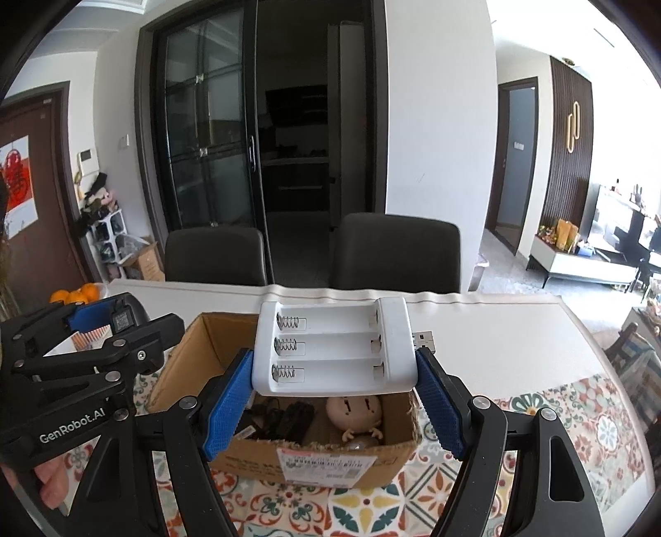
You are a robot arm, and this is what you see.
- Give the depth of point (x=165, y=208) relative to the camera. [m]
- 1.495 m.
- Could you check which is nearer to the camera, point (x=123, y=241) or point (x=376, y=159)?
- Point (x=376, y=159).
- Give the depth of point (x=254, y=96) relative to the camera. [m]
- 1.094 m.
- Distance, point (x=123, y=241) to point (x=376, y=159)? [m]
- 1.840 m.
- what is distance of point (x=188, y=376) to the camera
[m]
- 0.247 m.
- Need the closer of point (x=436, y=317) and point (x=413, y=73) to the camera.
- Point (x=436, y=317).
- Distance between point (x=188, y=376) and point (x=254, y=96) please
[m]
- 1.468 m.
